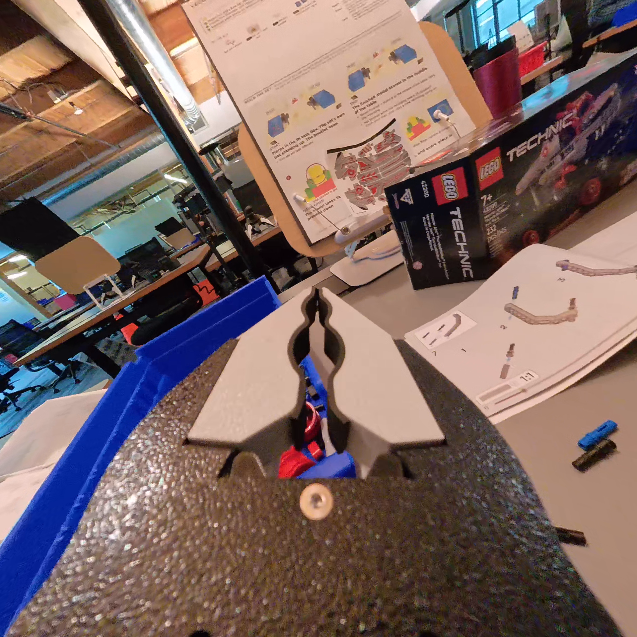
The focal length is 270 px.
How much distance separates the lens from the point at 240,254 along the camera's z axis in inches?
30.26

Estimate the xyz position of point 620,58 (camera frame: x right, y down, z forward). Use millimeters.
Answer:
(321, -276, 284)

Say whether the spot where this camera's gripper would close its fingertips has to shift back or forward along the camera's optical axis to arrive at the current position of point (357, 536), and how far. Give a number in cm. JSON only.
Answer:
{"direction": "back", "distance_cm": 10.7}

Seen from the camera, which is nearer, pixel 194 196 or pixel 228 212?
pixel 228 212

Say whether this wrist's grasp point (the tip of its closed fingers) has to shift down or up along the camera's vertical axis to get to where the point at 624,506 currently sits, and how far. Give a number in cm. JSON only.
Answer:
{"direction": "down", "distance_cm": 10.7}

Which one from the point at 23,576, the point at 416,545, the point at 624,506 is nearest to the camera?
the point at 416,545

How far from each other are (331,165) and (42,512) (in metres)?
0.449

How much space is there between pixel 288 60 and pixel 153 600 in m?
0.544

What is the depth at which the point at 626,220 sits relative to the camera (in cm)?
28.7

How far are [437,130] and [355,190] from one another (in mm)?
147

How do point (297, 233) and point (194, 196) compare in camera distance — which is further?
point (194, 196)

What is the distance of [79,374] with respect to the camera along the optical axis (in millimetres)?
3801

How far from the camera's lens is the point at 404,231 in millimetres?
327

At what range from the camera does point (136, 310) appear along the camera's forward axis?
1780mm

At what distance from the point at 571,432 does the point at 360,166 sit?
0.372 metres

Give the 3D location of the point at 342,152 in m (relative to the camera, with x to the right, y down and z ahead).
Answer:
(0.034, -0.236, 0.379)

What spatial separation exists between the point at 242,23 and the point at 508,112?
1.318 feet

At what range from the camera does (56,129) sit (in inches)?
174.94

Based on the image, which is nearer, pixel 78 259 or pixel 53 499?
pixel 53 499

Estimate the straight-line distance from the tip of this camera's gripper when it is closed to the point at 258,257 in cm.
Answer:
67.8

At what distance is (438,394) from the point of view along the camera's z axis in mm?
76

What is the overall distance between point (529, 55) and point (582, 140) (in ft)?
6.705

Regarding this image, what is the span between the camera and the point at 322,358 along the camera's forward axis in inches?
13.40

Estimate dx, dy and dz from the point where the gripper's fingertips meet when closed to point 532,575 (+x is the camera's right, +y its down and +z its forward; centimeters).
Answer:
(3.3, 5.5, -11.1)

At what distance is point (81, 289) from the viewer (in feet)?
5.044

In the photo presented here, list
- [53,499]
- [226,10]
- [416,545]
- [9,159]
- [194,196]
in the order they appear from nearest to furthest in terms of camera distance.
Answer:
[416,545] < [53,499] < [226,10] < [194,196] < [9,159]

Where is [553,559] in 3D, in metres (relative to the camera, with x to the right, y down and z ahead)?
(0.041, 0.042, 0.046)
